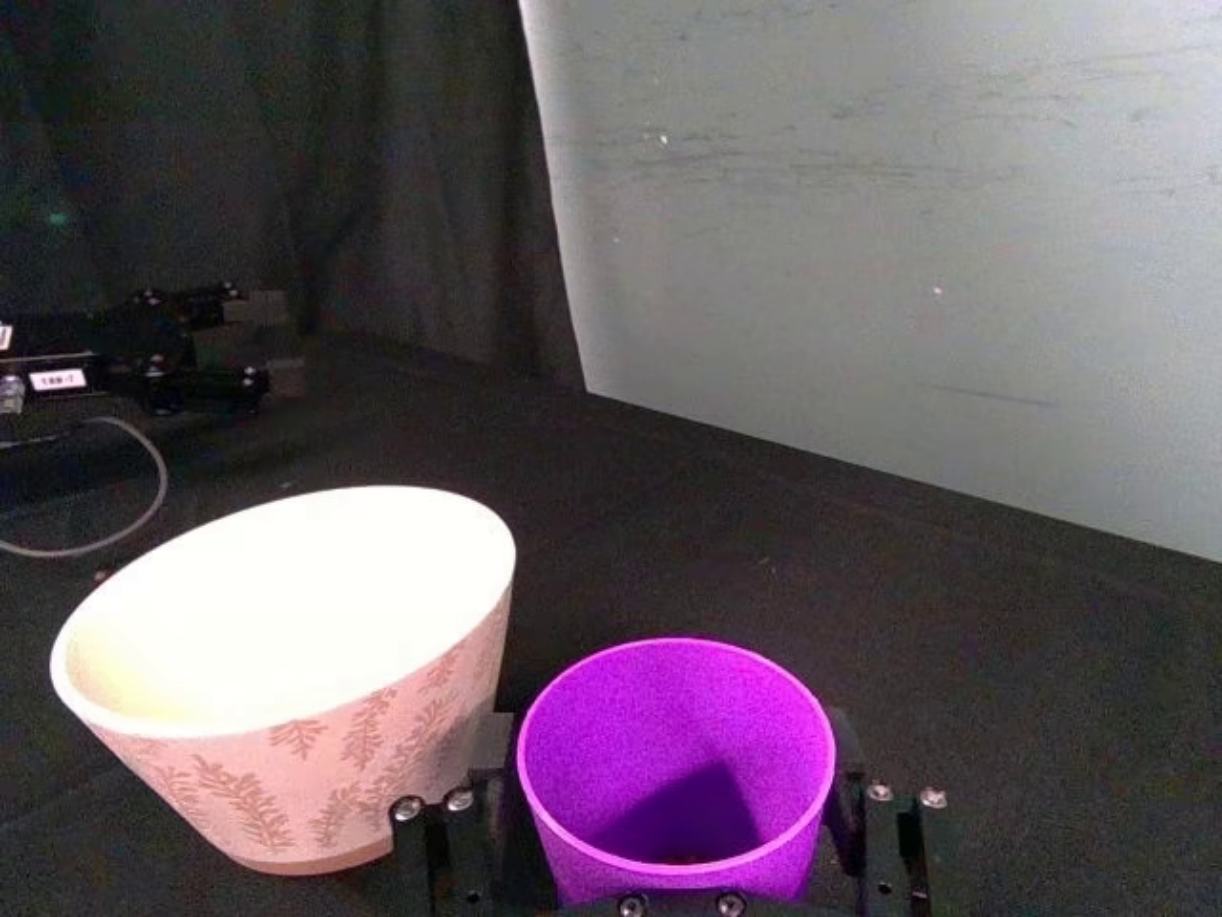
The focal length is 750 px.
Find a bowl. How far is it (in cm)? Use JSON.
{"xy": [289, 734], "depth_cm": 17.4}
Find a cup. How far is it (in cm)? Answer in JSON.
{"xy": [673, 767], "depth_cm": 16.6}
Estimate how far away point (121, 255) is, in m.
0.755
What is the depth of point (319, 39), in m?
0.806
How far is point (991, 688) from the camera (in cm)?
27.7
